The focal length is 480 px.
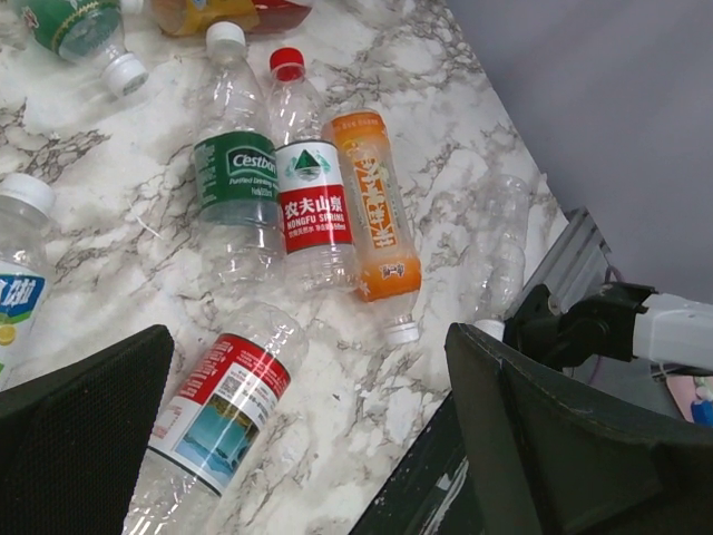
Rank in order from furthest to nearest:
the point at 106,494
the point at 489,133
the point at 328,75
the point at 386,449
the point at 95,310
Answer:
the point at 489,133 > the point at 328,75 > the point at 386,449 > the point at 95,310 > the point at 106,494

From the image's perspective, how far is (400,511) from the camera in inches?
17.50

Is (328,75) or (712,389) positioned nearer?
(328,75)

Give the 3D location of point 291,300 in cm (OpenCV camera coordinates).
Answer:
(-5.8, 2.9, 42.7)

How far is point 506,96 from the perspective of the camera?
2.539ft

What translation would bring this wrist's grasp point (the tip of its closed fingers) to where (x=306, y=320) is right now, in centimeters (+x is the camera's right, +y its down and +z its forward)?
(-3.0, 2.7, 28.3)

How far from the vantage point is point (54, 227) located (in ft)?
1.05

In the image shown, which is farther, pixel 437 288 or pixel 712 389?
pixel 712 389

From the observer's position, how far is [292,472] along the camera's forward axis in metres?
0.39

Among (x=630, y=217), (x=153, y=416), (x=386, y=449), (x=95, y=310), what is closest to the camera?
(x=153, y=416)

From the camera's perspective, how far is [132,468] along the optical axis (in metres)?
0.12

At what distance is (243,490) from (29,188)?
0.26 metres

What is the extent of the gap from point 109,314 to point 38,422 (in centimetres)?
27.9

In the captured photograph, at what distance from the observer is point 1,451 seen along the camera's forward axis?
0.07m

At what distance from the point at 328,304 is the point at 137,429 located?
332 millimetres

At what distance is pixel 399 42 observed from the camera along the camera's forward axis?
616mm

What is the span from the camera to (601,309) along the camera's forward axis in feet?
1.69

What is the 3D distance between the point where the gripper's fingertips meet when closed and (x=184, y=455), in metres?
0.18

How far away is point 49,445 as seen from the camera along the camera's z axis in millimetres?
82

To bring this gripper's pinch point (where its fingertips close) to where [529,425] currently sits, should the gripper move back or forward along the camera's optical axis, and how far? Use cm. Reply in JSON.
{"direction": "back", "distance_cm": 5.6}

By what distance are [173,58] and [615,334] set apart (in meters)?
0.50

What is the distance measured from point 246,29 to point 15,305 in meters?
0.32

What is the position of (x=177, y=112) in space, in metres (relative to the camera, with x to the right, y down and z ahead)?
(-0.151, -0.131, 0.401)

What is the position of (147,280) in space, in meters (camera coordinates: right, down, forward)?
(-0.156, 0.010, 0.352)

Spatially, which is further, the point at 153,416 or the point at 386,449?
the point at 386,449

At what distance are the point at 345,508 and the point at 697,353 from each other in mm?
354

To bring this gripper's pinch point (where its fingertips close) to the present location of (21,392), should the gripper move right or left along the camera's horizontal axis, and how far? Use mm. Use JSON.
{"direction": "left", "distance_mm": 49}
